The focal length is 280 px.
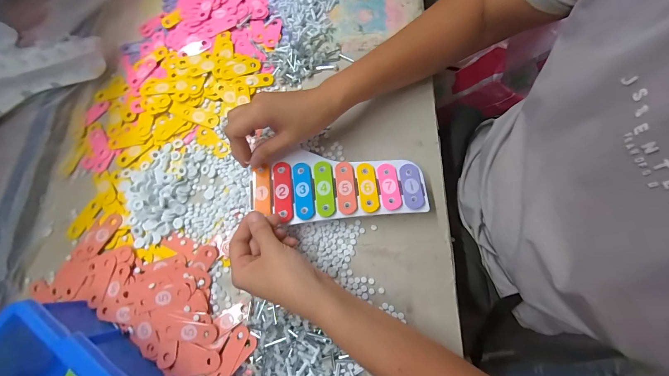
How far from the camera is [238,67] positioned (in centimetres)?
45.8

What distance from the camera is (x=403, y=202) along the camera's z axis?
355 mm

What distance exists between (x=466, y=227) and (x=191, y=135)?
454mm

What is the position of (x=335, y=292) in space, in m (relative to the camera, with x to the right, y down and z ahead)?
(0.001, 0.105, 0.286)

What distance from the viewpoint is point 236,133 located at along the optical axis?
0.325 m

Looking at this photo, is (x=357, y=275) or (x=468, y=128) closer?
(x=357, y=275)

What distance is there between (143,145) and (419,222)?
0.435 metres

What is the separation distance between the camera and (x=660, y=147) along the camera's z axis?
0.638 ft

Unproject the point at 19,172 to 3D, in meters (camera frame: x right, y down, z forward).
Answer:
(-0.474, -0.023, 0.429)

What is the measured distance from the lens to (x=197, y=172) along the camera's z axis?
430 millimetres

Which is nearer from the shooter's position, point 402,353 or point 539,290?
point 402,353

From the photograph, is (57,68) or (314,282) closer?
(314,282)

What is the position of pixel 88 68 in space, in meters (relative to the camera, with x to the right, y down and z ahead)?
(-0.406, -0.197, 0.470)

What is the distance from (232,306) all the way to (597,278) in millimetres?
393

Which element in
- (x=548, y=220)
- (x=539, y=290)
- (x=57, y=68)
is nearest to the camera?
(x=548, y=220)

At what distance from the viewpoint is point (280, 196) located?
0.370 meters

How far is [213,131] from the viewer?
17.38 inches

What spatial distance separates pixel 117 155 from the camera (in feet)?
1.482

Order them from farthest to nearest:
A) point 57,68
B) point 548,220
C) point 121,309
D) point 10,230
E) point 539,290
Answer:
point 57,68
point 10,230
point 121,309
point 539,290
point 548,220

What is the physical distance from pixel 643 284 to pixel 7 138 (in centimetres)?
79.1

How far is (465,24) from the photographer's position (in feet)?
1.176

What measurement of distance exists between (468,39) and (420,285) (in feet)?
1.059

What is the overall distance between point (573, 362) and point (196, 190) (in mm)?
773
